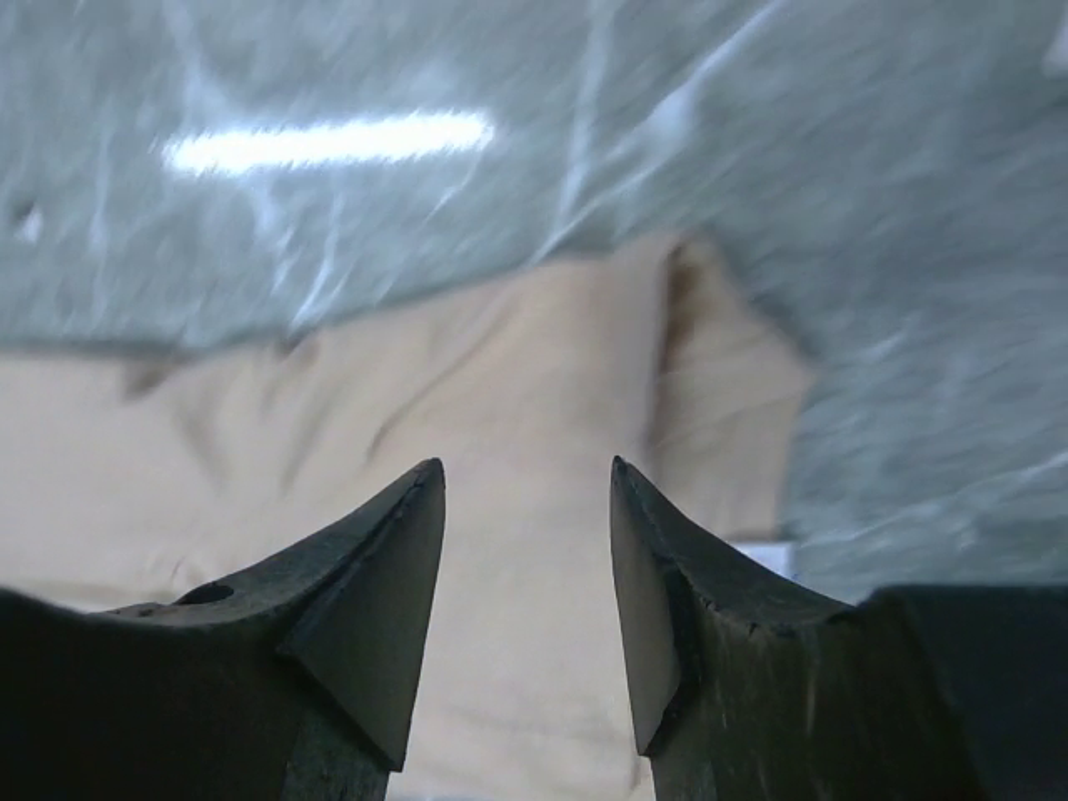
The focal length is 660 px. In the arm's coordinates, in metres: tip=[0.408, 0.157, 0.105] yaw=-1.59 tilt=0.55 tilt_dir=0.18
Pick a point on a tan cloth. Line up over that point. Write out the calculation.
Tan cloth: pixel (154, 476)
Going straight down, the gripper lands at: (567, 363)
Error right in the image: about -0.170 m
Error up in the image: about -0.051 m
Image right, in the arm's axes = (cos(yaw), sin(yaw)) = (cos(-1.59), sin(-1.59)) = (-0.019, -1.000)
Image up, in the arm's axes = (-sin(yaw), cos(yaw)) = (1.000, -0.019)
Move = error right * image right + error up * image up = -0.170 * (-0.019, -1.000) + (-0.051) * (1.000, -0.019) = (-0.048, 0.171) m
Target = tip + move = (0.408, 0.157) + (-0.048, 0.171) = (0.360, 0.328) m
Length of the move = sqrt((-0.048)^2 + 0.171^2) = 0.178 m
Lined up to begin with (within 0.02 m)? 0.178 >= 0.02, so no
